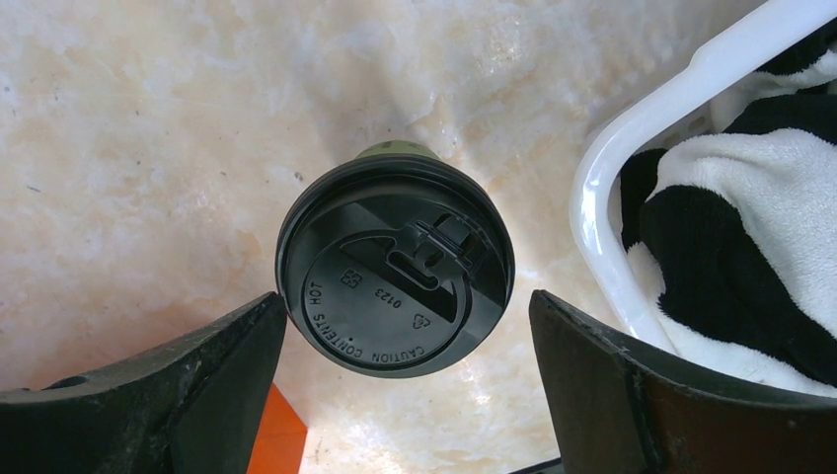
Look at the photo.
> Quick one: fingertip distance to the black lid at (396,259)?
2.0 cm.
